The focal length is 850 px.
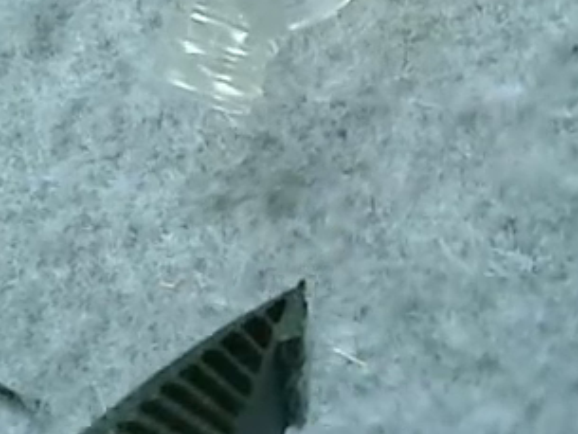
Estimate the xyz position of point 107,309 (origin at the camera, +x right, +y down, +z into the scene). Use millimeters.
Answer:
(-35, 18, 169)

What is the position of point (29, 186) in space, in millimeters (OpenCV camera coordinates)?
(-54, -6, 181)

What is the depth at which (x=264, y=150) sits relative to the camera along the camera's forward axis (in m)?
0.16

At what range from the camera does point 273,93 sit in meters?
0.16

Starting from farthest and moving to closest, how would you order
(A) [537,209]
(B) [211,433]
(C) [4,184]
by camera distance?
(C) [4,184], (A) [537,209], (B) [211,433]

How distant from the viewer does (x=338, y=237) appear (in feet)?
0.49

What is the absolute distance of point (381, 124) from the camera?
0.489 ft

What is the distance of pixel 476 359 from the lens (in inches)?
5.41

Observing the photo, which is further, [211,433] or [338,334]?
[338,334]

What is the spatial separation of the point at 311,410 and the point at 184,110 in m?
0.06

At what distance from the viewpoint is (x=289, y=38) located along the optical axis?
159 millimetres

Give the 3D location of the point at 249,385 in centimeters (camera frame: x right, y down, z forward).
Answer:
(-0.5, 2.2, 11.1)

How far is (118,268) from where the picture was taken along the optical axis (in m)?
0.17

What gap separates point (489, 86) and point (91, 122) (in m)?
0.08

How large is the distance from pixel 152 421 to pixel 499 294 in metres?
0.06

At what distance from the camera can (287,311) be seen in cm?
12.7

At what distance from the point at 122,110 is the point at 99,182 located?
0.01 metres

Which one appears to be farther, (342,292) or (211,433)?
(342,292)

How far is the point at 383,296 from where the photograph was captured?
14.5 cm

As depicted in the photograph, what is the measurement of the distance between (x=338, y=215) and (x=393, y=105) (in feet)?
0.07

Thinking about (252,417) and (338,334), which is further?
(338,334)

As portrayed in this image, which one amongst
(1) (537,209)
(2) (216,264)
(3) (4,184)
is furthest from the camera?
(3) (4,184)

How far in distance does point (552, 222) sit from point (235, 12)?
0.07m
